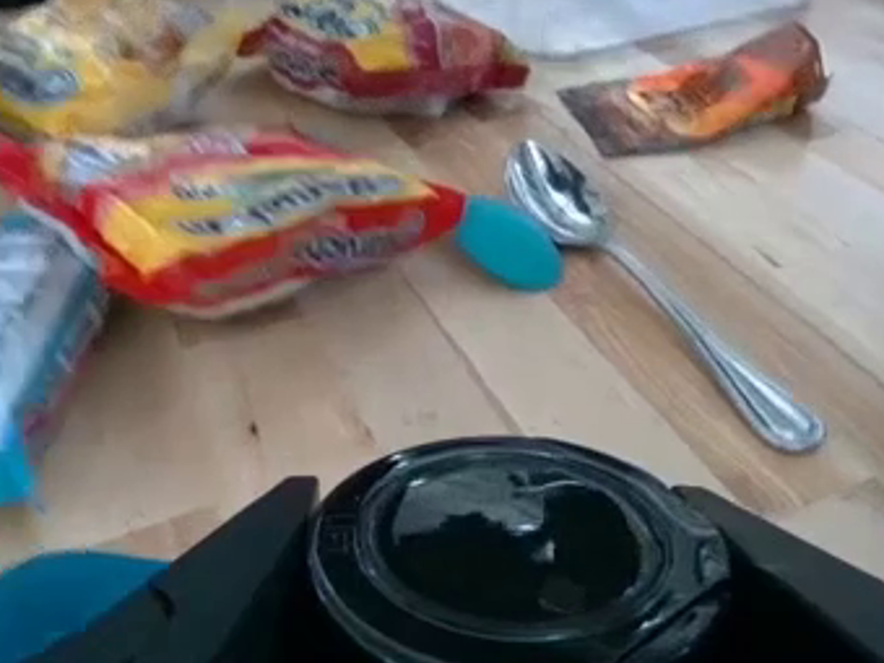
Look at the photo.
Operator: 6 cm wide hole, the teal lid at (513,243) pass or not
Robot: yes
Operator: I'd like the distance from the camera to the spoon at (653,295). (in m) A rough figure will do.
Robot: 0.32 m
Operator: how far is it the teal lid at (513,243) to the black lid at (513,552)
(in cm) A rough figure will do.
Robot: 26 cm
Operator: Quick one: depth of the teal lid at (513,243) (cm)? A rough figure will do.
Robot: 33 cm
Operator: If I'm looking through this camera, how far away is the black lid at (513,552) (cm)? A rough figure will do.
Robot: 9 cm
